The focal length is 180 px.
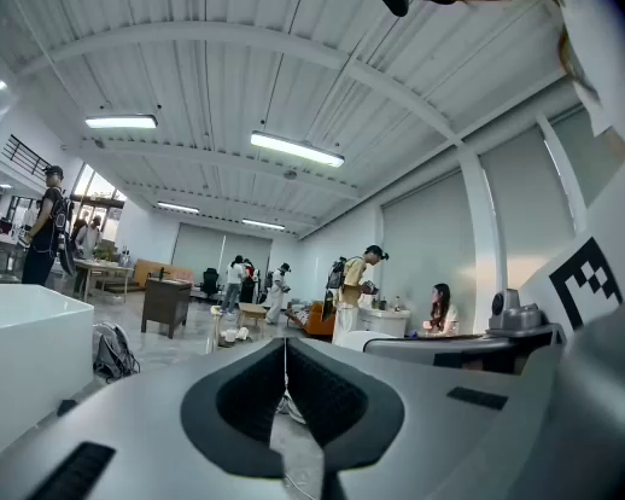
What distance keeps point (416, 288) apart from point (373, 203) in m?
1.688

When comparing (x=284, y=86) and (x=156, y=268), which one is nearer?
(x=284, y=86)

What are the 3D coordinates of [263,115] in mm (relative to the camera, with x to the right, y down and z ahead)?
(-552, -1660, 1890)

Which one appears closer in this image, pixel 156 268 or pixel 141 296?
pixel 141 296

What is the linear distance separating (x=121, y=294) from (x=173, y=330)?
113.19 inches

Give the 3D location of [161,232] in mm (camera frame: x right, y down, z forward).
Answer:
(-4157, -497, 4032)

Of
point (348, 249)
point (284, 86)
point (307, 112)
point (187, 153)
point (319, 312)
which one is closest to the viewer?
point (284, 86)

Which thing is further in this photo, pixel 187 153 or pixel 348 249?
pixel 348 249

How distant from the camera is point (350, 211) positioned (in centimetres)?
399.3

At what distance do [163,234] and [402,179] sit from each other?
224.89 inches

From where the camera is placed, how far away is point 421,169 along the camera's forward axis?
7.704 feet

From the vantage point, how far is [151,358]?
1.263 metres

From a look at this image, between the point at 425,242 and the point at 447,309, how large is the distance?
1.064 meters

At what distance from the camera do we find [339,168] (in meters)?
2.888

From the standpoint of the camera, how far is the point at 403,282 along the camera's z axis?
2650 millimetres

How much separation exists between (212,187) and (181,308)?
278.2 cm

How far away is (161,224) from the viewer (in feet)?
13.273

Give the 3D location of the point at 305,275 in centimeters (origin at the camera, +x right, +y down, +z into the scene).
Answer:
(-18.6, 75.8, 530.2)

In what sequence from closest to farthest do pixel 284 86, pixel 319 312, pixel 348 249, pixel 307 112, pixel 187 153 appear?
pixel 284 86
pixel 307 112
pixel 187 153
pixel 319 312
pixel 348 249

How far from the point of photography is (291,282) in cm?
516.2

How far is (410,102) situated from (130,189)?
5.809m

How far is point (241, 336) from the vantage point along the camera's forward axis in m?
1.503

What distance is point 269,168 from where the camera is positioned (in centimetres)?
278.3
